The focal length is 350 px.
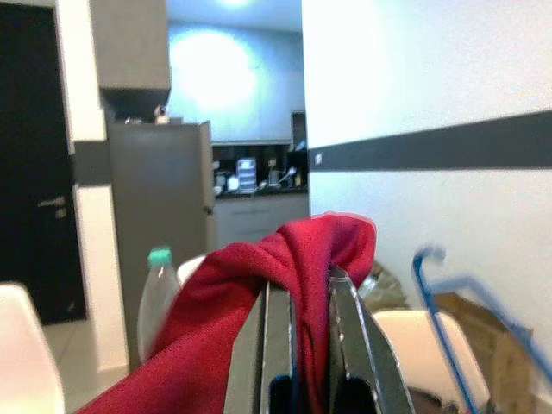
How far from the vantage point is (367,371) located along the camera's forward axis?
2.68 inches

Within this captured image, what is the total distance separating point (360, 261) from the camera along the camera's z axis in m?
0.12

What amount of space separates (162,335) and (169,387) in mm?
29

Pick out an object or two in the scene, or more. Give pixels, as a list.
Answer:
- red garment [250, 302]

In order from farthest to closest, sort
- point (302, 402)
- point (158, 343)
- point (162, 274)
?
point (162, 274)
point (158, 343)
point (302, 402)

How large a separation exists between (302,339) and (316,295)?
1.1 centimetres

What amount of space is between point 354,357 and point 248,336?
0.074 ft

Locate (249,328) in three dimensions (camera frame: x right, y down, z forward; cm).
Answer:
(-0.7, 2.8, 7.9)

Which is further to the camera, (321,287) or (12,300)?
(12,300)

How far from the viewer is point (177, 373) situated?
0.09 m

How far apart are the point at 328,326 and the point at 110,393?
64 millimetres

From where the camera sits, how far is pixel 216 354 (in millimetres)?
93

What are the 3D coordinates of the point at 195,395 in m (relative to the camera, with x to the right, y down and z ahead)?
(-0.022, 0.049, 0.089)

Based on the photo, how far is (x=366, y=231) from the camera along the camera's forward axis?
12.5 cm

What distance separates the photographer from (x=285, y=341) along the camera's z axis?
7.3cm

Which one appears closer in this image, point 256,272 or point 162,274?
point 256,272

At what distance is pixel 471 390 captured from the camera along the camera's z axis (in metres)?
0.80

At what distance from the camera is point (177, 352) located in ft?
0.32
